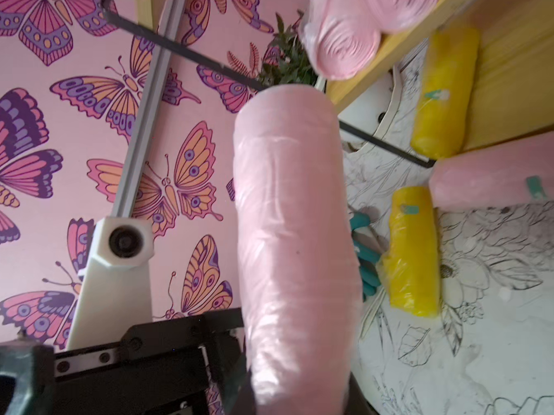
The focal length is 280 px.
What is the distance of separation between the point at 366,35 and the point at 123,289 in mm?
240

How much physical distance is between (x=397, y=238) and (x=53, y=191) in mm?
592

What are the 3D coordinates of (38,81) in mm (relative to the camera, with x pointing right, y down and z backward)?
(-417, -205, -532)

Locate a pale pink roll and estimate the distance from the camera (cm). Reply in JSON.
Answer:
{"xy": [294, 233], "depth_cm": 8.2}

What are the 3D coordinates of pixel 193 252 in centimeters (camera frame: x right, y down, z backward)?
(-17.5, 9.0, -60.8)

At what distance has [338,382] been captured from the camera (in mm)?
74

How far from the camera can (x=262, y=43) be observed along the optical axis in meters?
0.65

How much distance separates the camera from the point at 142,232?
0.21m

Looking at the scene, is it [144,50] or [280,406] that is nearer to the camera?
[280,406]

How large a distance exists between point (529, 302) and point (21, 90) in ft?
2.53

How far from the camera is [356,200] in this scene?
500 millimetres

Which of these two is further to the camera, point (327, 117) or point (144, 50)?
point (144, 50)

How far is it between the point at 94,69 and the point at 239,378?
1.953 feet

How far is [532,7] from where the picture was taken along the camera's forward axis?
271 mm

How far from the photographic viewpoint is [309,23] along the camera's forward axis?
0.705 feet

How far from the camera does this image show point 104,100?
56.0 cm

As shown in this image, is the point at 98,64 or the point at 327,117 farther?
the point at 98,64

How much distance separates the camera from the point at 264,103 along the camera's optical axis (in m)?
0.10
